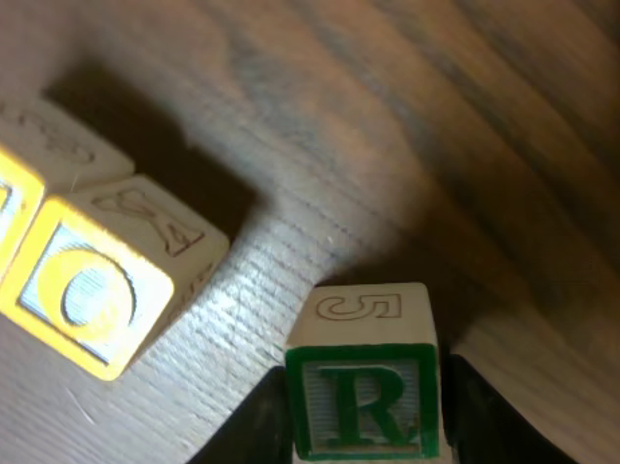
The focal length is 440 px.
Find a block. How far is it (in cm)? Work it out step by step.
Location: (361, 350)
Edges: (288, 374), (438, 370)
Size in the image = √((438 − 288)² + (374 − 370)²) = 150 px
Actual size ≈ 3.0 cm
Depth = focal length × actual size ÷ size in the image = 440 × 3.0 ÷ 150 = 8.8 cm
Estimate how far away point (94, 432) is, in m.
0.133
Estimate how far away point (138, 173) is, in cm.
10.9
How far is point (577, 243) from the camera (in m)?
0.104
